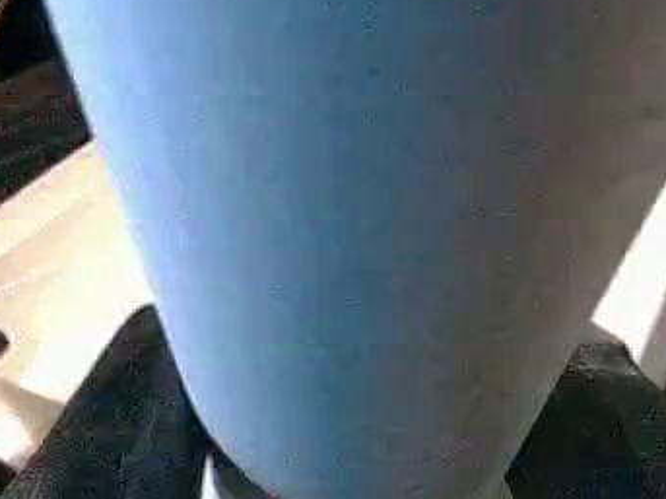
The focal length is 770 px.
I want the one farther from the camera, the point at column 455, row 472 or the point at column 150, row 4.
point at column 455, row 472
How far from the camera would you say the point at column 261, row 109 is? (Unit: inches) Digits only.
1.7
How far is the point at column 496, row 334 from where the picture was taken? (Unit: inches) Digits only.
2.4
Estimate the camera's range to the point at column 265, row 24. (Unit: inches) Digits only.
1.6
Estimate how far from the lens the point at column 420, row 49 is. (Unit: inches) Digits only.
1.6
